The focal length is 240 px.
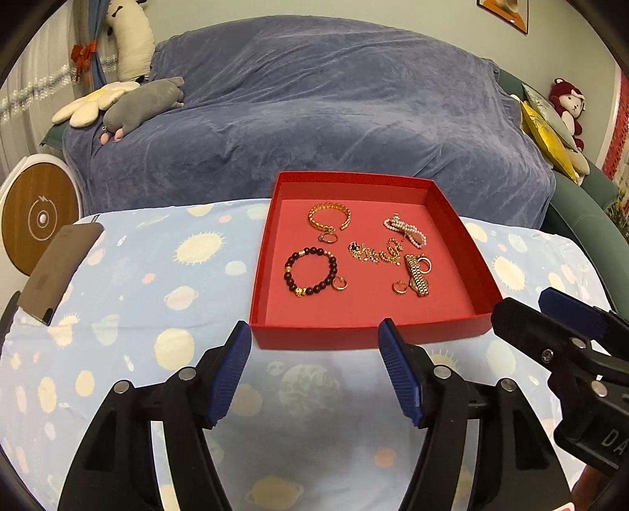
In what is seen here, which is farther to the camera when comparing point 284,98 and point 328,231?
point 284,98

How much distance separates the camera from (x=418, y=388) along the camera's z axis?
0.071 metres

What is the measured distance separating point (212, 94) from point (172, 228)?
0.971 meters

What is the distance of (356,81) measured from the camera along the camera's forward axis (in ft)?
2.732

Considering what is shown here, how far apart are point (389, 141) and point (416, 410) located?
767 millimetres

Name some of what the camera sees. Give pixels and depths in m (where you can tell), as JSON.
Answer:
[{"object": "gold cuff bracelet", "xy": [329, 220]}, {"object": "blue blanket", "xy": [314, 109], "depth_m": 0.721}, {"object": "dark bead bracelet", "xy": [310, 271]}, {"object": "red shallow box", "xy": [369, 334], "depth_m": 0.186}, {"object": "gold chain", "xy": [375, 252]}, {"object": "gold watch band", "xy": [417, 276]}]

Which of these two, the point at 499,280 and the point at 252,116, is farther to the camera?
the point at 252,116

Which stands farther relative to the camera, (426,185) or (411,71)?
(411,71)

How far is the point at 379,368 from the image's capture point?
20.1 centimetres

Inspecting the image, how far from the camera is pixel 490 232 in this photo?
13.76 inches

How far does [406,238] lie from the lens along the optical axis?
1.039 feet

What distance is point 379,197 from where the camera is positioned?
0.362 metres

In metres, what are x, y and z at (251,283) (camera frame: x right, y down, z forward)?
(-0.070, 0.020, 0.259)

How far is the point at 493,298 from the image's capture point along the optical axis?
0.204 m

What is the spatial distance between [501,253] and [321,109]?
2.377 ft

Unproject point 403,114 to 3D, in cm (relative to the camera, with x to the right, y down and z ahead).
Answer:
(34.2, -58.2, 77.5)

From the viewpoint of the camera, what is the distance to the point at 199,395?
0.067m

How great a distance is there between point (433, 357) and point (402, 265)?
12.0cm
